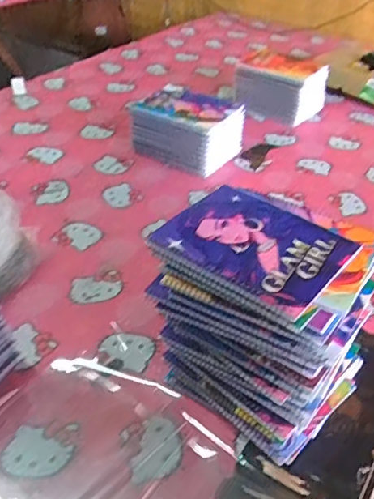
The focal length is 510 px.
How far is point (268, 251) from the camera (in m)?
0.563
